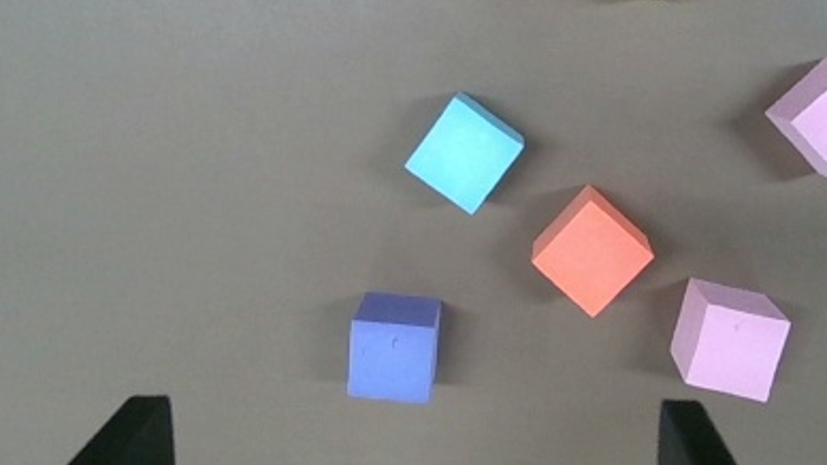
<question>Suppose a hand presses on the camera-view right side of the orange block near (x=591, y=252) and shoves it sideways; will the orange block near (x=591, y=252) go away from the gripper or toward the gripper?
(1) toward the gripper
(2) away from the gripper</question>
<answer>1</answer>
<question>If this picture were rotated 90 degrees clockwise, which of the orange block near (x=591, y=252) or the blue block near (x=467, y=148) would be further left?
(1) the blue block
(2) the orange block</question>
<answer>2</answer>
